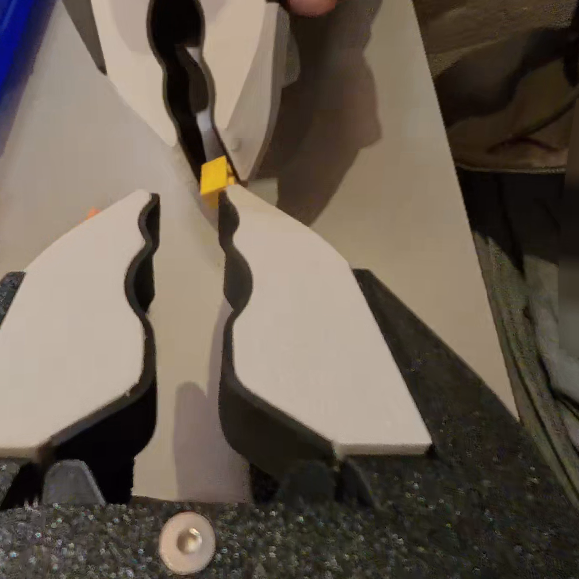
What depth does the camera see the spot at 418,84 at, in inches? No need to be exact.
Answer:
8 in
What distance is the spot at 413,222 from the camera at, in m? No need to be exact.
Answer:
0.18 m
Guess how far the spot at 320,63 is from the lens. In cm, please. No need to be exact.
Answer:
21 cm
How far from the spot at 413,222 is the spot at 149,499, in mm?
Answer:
135 mm
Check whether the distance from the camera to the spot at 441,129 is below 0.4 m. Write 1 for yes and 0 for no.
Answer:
1
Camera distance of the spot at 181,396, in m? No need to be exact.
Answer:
0.17 m
